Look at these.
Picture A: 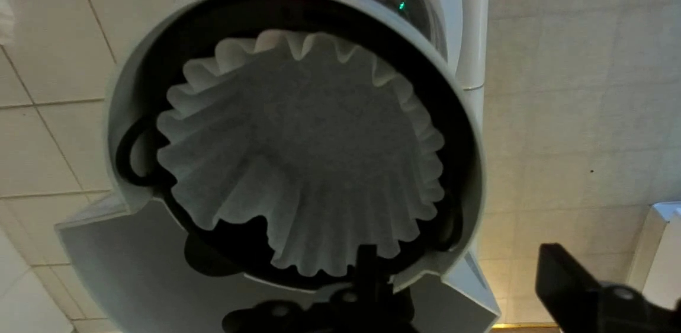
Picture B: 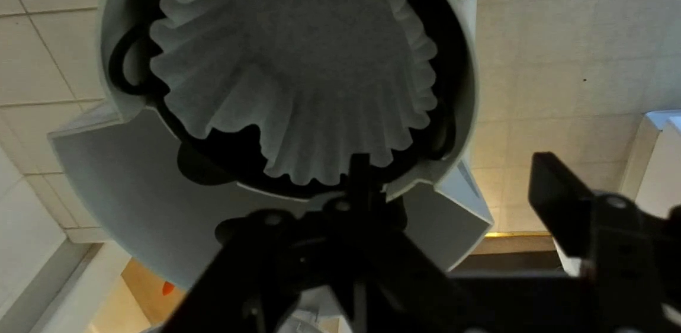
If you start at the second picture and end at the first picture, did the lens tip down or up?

Up

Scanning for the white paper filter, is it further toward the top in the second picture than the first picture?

Yes

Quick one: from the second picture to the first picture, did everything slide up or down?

Down

